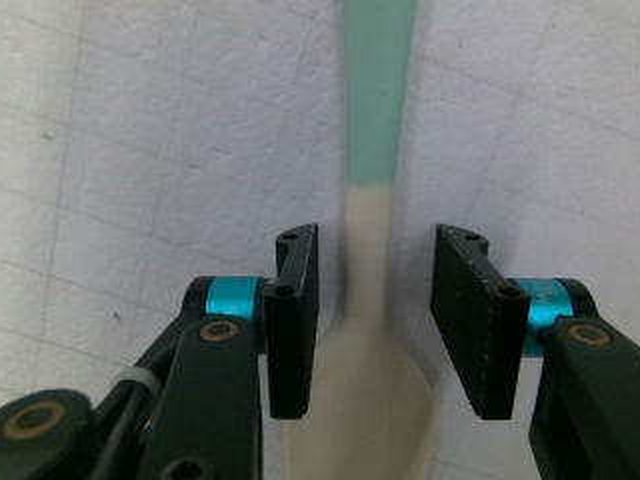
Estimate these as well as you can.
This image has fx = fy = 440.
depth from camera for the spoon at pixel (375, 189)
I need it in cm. 10.1 cm
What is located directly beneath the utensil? A white surface with faint lines
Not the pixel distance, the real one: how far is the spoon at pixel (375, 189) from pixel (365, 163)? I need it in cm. 0.6 cm
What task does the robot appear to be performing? Preparing to pick up a spoon
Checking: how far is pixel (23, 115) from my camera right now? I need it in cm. 10.2 cm
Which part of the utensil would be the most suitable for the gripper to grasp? The narrow handle
